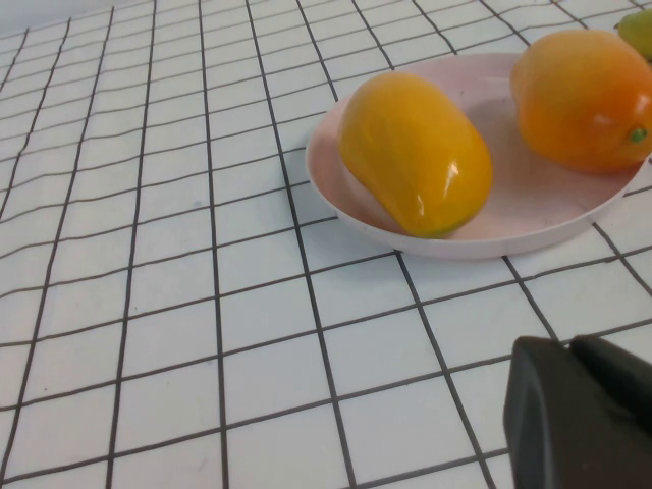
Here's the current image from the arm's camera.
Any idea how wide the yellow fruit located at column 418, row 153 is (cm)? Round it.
about 6cm
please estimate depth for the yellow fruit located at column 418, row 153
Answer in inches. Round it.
about 11in
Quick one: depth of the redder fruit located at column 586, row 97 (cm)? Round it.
about 29cm
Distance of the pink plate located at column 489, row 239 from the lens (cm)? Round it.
about 28cm
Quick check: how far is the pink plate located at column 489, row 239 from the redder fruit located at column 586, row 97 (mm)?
about 81mm
